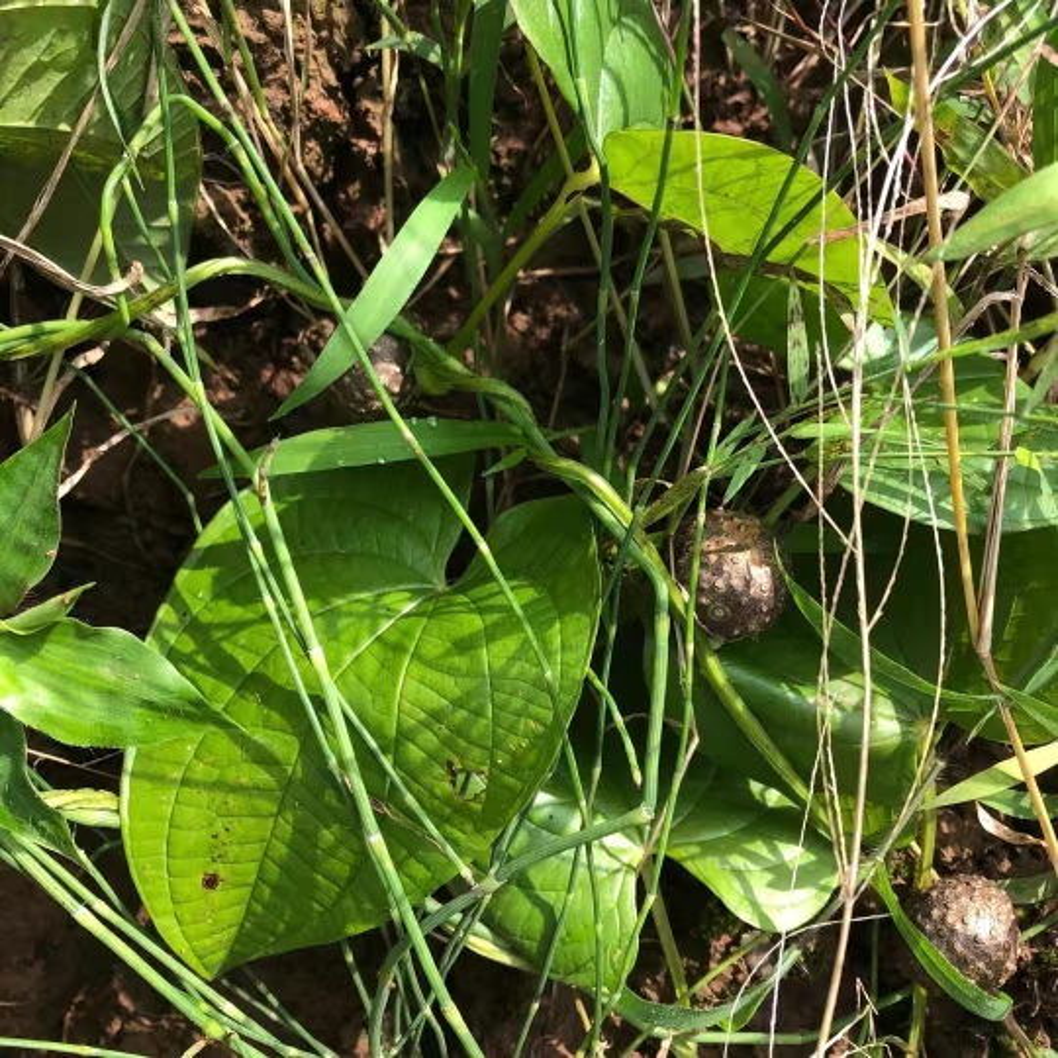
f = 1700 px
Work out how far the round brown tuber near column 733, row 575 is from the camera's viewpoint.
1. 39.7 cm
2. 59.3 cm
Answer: 1. 39.7 cm
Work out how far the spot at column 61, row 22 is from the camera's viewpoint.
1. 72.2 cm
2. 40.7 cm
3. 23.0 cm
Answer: 2. 40.7 cm
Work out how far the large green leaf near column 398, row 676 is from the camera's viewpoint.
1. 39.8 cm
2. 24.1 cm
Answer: 1. 39.8 cm
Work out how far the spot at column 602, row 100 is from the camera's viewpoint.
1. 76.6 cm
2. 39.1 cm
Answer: 2. 39.1 cm
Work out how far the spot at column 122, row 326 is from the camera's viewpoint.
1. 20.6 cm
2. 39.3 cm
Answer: 2. 39.3 cm
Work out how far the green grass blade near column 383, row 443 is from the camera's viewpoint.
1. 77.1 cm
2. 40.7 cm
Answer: 2. 40.7 cm
